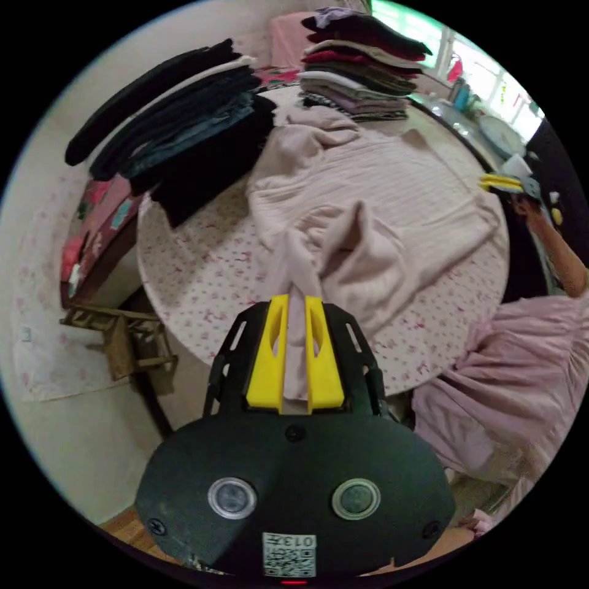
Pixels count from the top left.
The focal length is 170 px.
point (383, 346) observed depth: 11.2 in
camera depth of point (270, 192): 13.6 in
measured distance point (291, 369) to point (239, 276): 7.9 in
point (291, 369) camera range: 11.5 in
